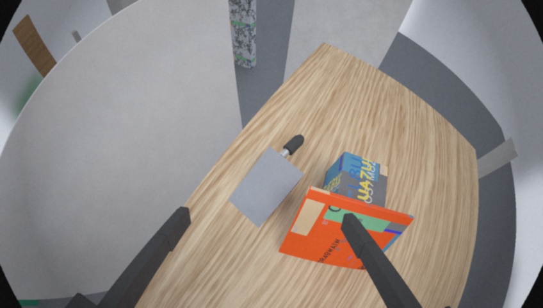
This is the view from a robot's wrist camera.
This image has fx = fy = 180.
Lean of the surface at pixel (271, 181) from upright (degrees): 65
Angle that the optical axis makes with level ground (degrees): 64
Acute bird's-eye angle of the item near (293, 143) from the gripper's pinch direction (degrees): 47
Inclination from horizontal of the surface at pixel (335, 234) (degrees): 52
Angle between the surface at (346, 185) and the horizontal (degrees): 0
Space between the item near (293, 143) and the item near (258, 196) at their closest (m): 0.009
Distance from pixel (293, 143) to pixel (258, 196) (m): 0.084
